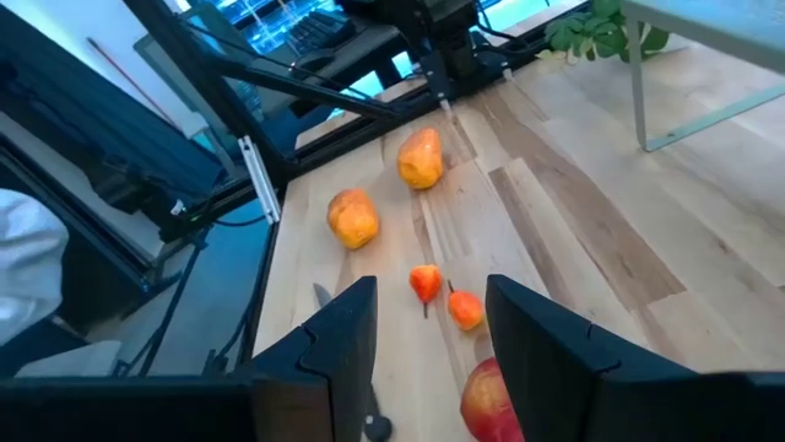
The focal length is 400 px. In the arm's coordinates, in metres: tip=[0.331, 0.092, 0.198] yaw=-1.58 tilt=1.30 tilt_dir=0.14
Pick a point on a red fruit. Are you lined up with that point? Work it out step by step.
Red fruit: at (486, 405)
Where the gripper would land, going straight down: below the picture
Error right in the picture: about -0.035 m
Error up in the picture: about 0.042 m
Picture right, in the arm's axes = (cos(yaw), sin(yaw)) = (cos(-1.58), sin(-1.58)) = (-0.009, -1.000)
Picture up, in the arm's axes = (-sin(yaw), cos(yaw)) = (1.000, -0.009)
Move = error right * picture right + error up * picture up = -0.035 * (-0.009, -1.000) + 0.042 * (1.000, -0.009) = (0.042, 0.035) m
New position = tip + move = (0.331, 0.092) + (0.042, 0.035) = (0.373, 0.127) m
Distance to move = sqrt(0.042^2 + 0.035^2) = 0.055 m
Lined up (within 0.02 m)? 0.055 >= 0.02, so no
